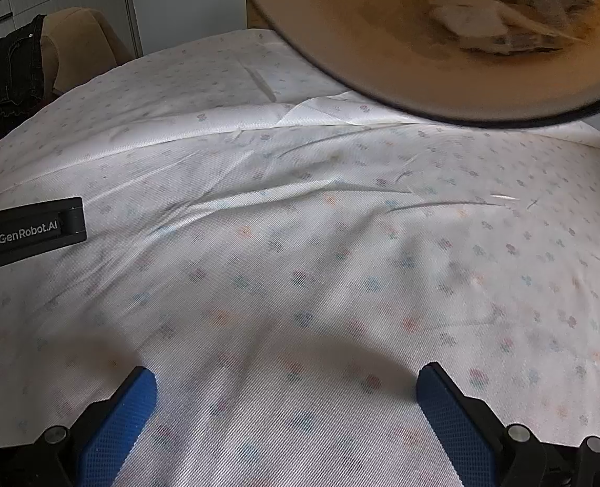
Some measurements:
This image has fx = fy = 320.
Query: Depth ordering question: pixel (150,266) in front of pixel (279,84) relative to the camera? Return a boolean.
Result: True
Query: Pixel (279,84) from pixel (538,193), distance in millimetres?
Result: 255 mm.
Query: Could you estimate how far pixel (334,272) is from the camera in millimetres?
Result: 145 mm.
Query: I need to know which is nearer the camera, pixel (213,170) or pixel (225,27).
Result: Pixel (213,170).
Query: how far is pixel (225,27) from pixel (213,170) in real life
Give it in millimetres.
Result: 1246 mm.
